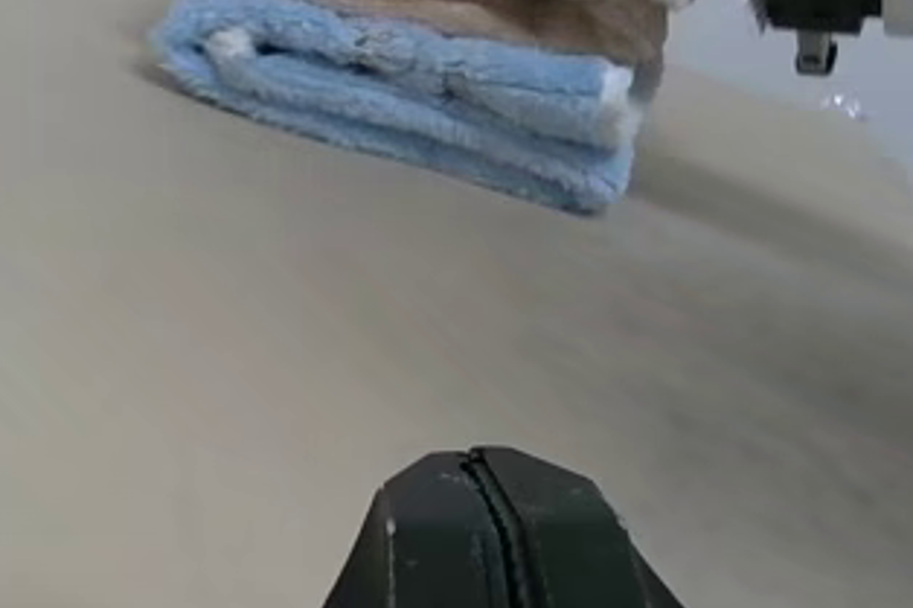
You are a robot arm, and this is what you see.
How wide does the light blue cloth measure?
=> 0.042m
What would a ruler say the light blue cloth is, lengthwise?
=> 0.159m
